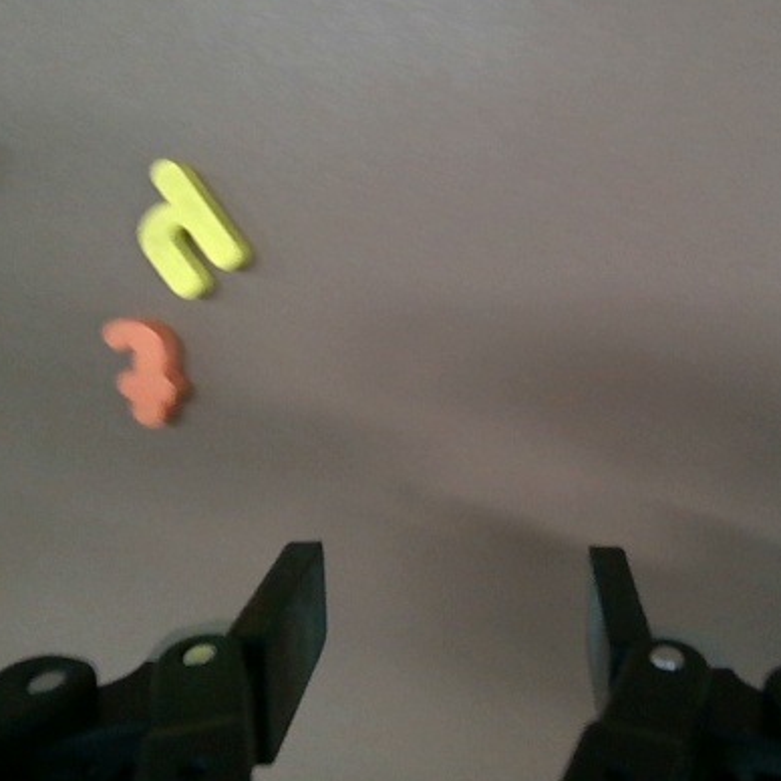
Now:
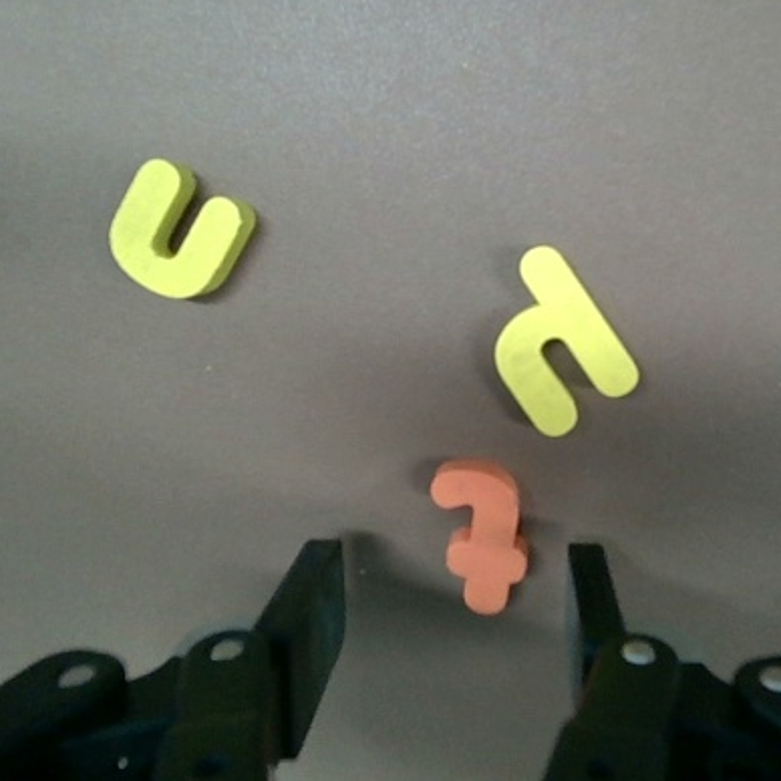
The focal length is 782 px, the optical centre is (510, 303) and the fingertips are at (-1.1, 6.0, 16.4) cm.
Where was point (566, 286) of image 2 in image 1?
[183, 188]
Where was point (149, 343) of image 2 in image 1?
out of view
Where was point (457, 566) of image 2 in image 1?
[126, 390]
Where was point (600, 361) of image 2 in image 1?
[214, 244]
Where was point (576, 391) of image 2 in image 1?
[202, 266]
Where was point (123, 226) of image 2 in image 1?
out of view
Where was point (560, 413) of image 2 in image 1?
[190, 282]
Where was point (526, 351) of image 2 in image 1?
[159, 236]
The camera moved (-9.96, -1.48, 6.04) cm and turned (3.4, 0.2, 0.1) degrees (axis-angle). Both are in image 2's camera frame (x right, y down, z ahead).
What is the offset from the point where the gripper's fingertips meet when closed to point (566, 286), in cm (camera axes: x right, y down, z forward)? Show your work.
Match in image 1: (183, 188)
Lens distortion: small
Corrected for the turn = (183, 188) rotated by (-3.4, -0.2, -0.1) degrees = (182, 235)
Parallax in x = 182 − 566 = -384 px
Pixels from centre = 182 − 510 = -328 px
Depth = (focal length × move right − pixels from centre × move ahead) / parallax = (782 × (-9.96) − (-328) × 6.04) / (-384) = (-7788.72 − (-1981.12)) / (-384) = -5807.6 / (-384) = 15.1 cm
Right of the camera = (x − centre x) × depth / focal length = (566 − 510) × 15.1 / 782 = 1.1 cm
Down from the camera = (y − centre y) × depth / focal length = (286 − 303) × 15.1 / 782 = -0.3 cm
From the fingertips = (right, down, depth) − fingertips = (1.1, -0.3, 15.1) − (-1.1, 6.0, 16.4) = (2.2, -6.3, -1.3) cm
Between the fingers? no
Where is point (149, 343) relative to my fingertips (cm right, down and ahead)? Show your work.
Match in image 1: out of view, so can't triangulate
Depth ≈ 16.4 cm
Right of the camera = (x − centre x) × depth / focal length = (149 − 510) × 16.4 / 782 = -7.6 cm
Down from the camera = (y − centre y) × depth / focal length = (343 − 303) × 16.4 / 782 = 0.8 cm
From the fingertips = (right, down, depth) − fingertips = (-7.6, 0.8, 16.4) − (-1.1, 6.0, 16.4) = (-6.5, -5.2, 0.0) cm
Between the fingers? no
